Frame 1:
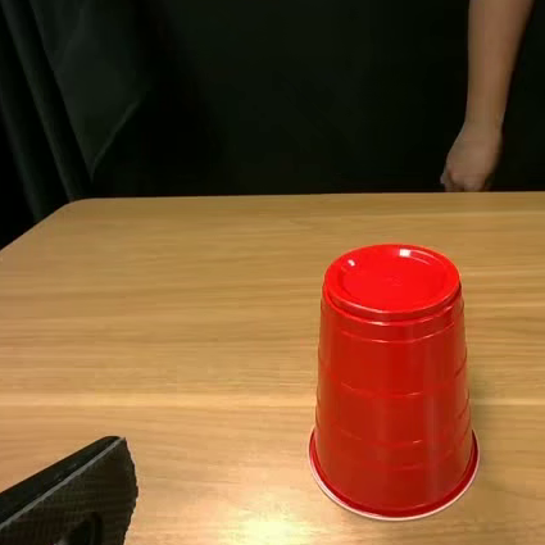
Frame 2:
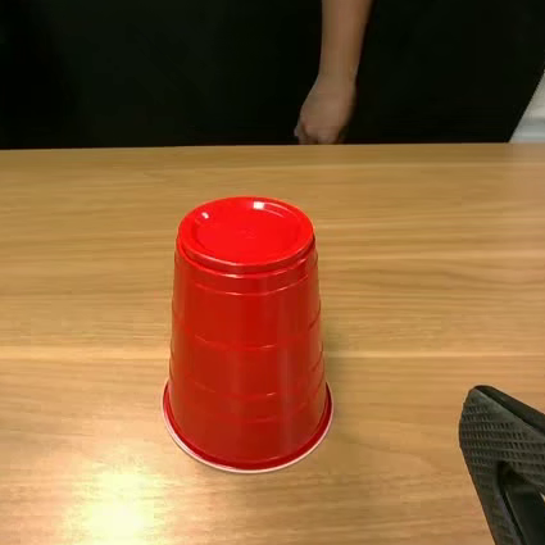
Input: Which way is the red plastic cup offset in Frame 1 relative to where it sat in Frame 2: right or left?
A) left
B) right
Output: B)
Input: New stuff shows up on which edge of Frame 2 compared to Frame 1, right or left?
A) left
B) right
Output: B)
